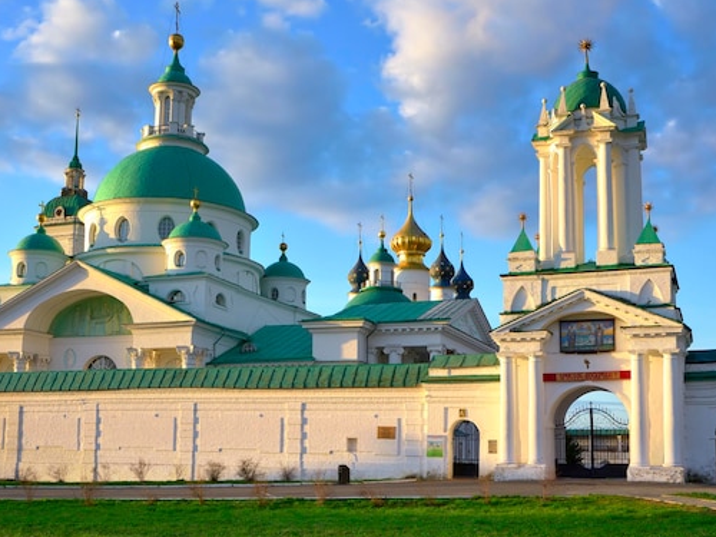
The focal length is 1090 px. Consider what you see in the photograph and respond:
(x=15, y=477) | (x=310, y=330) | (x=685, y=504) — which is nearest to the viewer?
(x=685, y=504)

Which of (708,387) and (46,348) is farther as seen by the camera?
(46,348)

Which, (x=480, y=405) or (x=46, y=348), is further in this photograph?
(x=46, y=348)

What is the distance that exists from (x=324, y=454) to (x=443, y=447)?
141 inches

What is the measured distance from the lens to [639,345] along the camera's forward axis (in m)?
27.6

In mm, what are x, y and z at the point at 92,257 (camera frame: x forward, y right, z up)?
(49263, -12062, 519)

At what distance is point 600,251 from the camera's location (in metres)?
29.9

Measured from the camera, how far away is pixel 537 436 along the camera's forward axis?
2815 centimetres

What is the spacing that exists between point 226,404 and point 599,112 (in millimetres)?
13658

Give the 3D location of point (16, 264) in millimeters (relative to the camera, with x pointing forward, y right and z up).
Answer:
(51398, -16212, 202)

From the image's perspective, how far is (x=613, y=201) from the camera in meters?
31.0

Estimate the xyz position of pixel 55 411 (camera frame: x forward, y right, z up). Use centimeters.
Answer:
(3417, -953, -451)

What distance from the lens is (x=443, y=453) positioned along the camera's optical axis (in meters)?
29.5

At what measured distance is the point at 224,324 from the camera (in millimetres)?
46727

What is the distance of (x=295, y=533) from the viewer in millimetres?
16017

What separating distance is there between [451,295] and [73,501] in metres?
45.7

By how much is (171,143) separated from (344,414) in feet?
83.3

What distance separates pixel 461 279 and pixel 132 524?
49.8 m

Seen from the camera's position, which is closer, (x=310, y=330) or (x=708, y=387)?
(x=708, y=387)

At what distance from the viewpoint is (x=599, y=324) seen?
28.5 meters

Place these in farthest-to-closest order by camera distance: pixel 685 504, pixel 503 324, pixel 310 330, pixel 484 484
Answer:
pixel 310 330 > pixel 503 324 > pixel 484 484 > pixel 685 504

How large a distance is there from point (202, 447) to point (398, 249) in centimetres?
3381

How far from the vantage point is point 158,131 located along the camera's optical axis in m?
53.3
